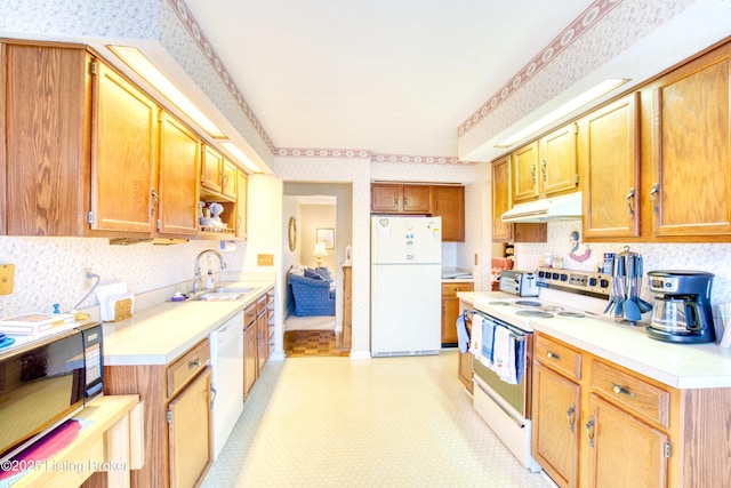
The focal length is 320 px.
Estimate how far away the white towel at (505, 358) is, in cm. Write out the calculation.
Opposite edges: (501, 326), (504, 381)
True size ~ 33.5 cm
Size in the image = sqrt((504 - 501)**2 + (381 - 326)**2) = 55 px
Depth = focal length * true size / size in the image = 320 * 33.5 / 55 = 194.9 cm
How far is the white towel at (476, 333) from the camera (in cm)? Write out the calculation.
Opposite edges: (477, 314), (475, 357)
True size ~ 31.3 cm
Size in the image = sqrt((477 - 475)**2 + (357 - 314)**2) = 43 px
Depth = focal length * true size / size in the image = 320 * 31.3 / 43 = 232.9 cm
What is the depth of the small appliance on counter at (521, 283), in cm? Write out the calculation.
Opposite edges: (499, 281), (538, 285)
True size ~ 31.9 cm
Size in the image = sqrt((538 - 499)**2 + (285 - 281)**2) = 39 px
Depth = focal length * true size / size in the image = 320 * 31.9 / 39 = 261.7 cm
